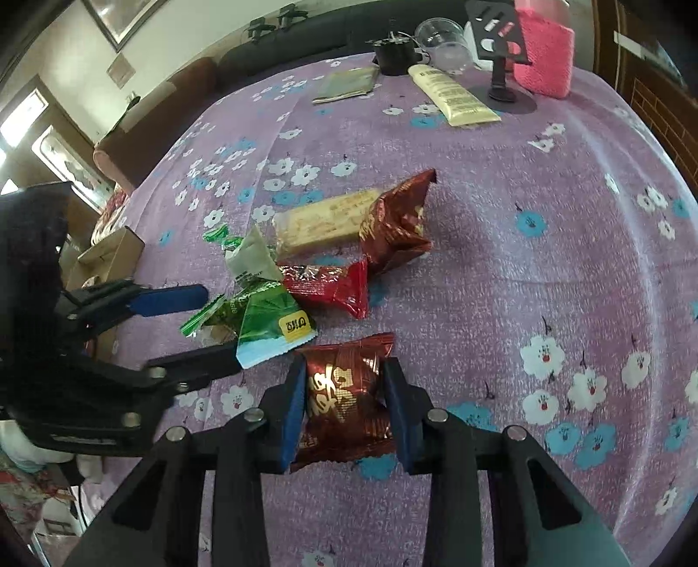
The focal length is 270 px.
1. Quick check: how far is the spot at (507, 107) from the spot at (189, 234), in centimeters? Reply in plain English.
The distance from the spot at (507, 107) to the spot at (189, 234) is 35.3 cm.
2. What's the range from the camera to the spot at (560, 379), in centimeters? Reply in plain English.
Looking through the camera, the spot at (560, 379) is about 9.4 cm away.
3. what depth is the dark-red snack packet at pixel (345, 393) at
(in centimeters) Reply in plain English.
The dark-red snack packet at pixel (345, 393) is at a depth of 9.8 cm.
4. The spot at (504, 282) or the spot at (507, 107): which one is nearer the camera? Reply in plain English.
Of the spot at (504, 282) and the spot at (507, 107), the shallower in depth is the spot at (504, 282).
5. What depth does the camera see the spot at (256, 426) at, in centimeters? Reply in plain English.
The scene depth at the spot at (256, 426) is 7.0 cm.
